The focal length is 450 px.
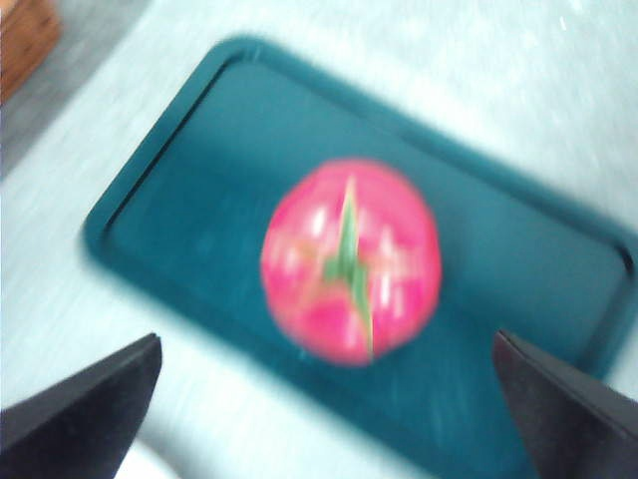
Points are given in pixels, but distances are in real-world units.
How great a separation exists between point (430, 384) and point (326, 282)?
8.9cm

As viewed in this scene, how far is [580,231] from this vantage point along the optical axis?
0.231 meters

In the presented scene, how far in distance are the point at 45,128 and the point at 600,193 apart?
0.309 m

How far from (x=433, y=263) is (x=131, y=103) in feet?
0.649

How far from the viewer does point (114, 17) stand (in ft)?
0.896

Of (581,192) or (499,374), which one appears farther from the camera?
(581,192)

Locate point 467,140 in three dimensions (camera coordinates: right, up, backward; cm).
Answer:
(7.7, 5.4, -24.7)

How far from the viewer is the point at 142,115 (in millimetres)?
259

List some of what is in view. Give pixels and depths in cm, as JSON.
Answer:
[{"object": "tray", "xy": [199, 211], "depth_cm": 24.2}]

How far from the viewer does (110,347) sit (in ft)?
0.763

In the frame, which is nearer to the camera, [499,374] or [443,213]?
[499,374]

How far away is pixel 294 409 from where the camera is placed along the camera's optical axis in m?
0.222

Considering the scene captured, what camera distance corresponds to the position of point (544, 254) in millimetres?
229

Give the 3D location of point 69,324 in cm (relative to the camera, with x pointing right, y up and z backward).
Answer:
(-13.5, -4.5, -23.6)

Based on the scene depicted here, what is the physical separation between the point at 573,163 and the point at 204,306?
209 mm

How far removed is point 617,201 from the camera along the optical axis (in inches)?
9.30

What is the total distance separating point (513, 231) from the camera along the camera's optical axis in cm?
23.3
